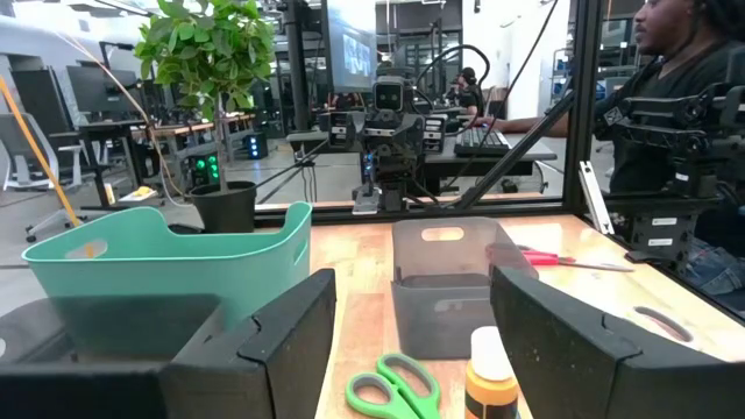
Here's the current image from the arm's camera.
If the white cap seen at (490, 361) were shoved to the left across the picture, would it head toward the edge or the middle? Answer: the middle
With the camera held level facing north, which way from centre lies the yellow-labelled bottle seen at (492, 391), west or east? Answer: east
